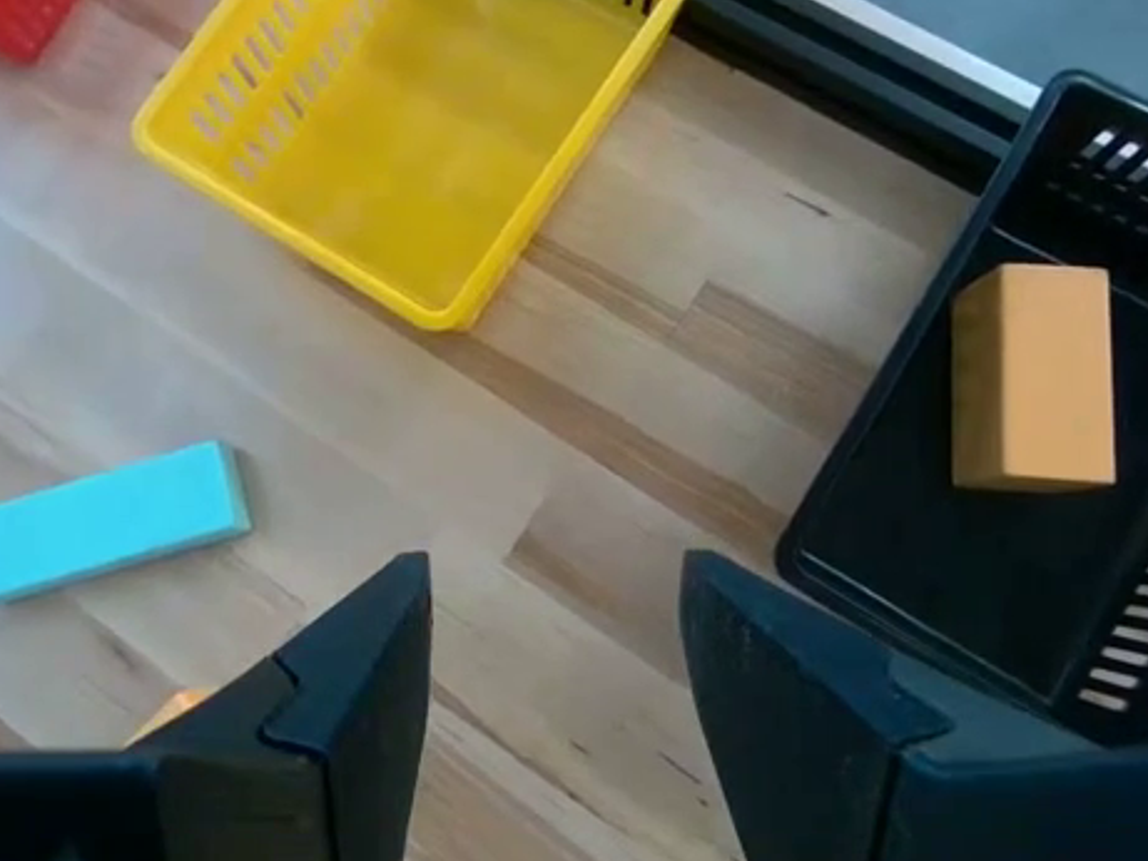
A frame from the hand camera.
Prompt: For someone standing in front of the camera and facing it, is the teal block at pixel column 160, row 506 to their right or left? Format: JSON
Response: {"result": "right"}

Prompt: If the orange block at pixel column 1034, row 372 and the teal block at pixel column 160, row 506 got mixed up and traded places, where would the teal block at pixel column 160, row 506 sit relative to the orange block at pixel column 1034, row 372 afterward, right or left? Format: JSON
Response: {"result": "right"}

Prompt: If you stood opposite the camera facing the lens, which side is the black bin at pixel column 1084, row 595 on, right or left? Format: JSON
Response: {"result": "left"}

